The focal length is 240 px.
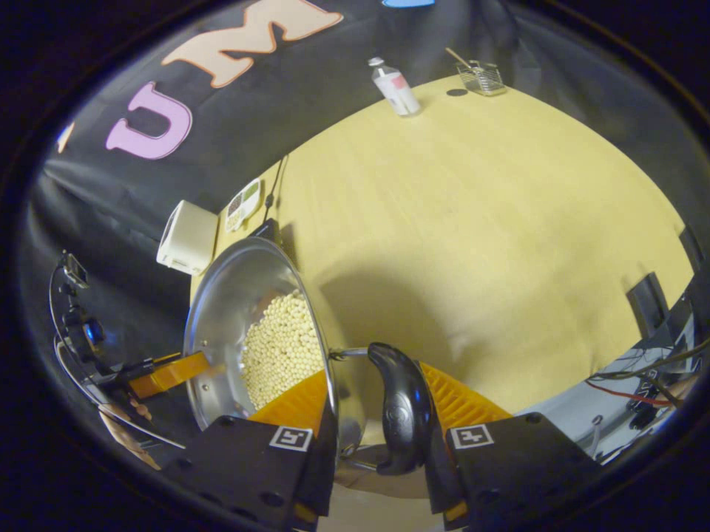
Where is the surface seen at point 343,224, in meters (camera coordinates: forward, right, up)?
(0.405, -0.021, 0.082)

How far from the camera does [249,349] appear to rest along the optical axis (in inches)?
10.40

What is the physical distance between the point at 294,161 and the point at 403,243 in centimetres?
48.2

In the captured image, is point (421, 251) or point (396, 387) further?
point (421, 251)

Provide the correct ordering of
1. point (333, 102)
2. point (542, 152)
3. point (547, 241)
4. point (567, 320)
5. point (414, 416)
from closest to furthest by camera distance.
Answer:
point (414, 416), point (567, 320), point (547, 241), point (542, 152), point (333, 102)

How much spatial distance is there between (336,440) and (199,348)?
0.281 meters

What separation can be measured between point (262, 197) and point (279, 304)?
48.9 centimetres

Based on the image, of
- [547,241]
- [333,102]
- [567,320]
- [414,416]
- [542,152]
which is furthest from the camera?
[333,102]

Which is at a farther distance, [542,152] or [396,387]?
[542,152]

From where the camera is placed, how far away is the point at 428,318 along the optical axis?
0.897 feet

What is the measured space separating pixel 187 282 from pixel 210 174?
55.7 cm

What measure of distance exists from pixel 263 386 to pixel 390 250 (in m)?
0.264

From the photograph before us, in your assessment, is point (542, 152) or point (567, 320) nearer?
point (567, 320)

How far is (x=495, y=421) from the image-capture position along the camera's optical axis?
0.058m

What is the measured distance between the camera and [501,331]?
22.0 cm

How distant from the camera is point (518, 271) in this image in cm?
23.1

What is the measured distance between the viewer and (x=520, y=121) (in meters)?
0.283

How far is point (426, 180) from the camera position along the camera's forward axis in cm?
34.6

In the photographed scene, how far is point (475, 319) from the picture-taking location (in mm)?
242

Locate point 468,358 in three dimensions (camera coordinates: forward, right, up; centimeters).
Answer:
(23.0, 12.9, -12.2)

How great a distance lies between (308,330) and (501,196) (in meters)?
0.312

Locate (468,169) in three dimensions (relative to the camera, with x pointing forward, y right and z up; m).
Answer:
(0.312, 0.174, 0.175)

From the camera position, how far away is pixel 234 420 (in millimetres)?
65
